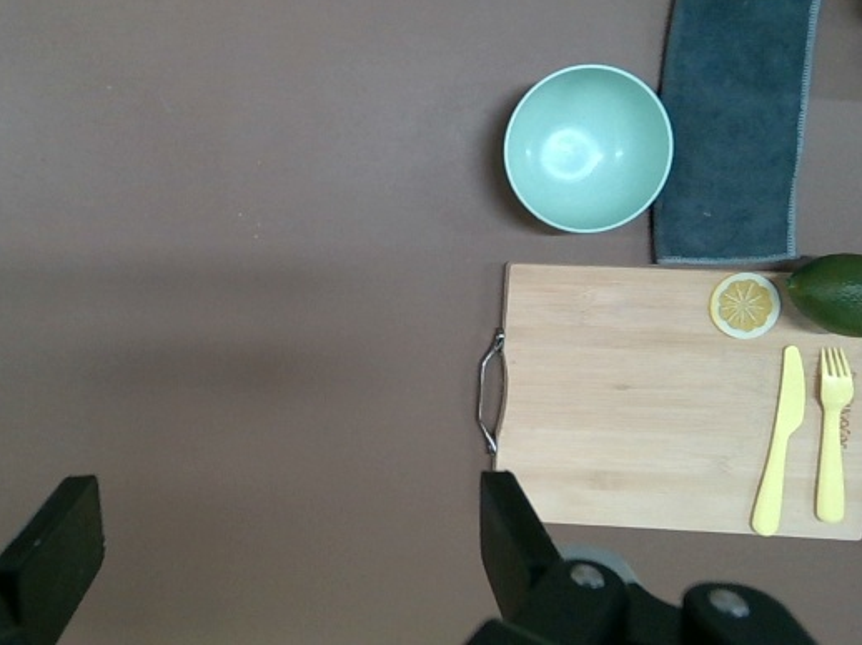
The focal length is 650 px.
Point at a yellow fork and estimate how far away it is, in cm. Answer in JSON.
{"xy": [836, 386], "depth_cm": 55.5}
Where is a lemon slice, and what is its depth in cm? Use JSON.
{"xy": [743, 305], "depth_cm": 55.5}
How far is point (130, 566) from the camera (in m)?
0.620
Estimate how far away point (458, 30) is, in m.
0.560
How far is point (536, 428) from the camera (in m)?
0.576
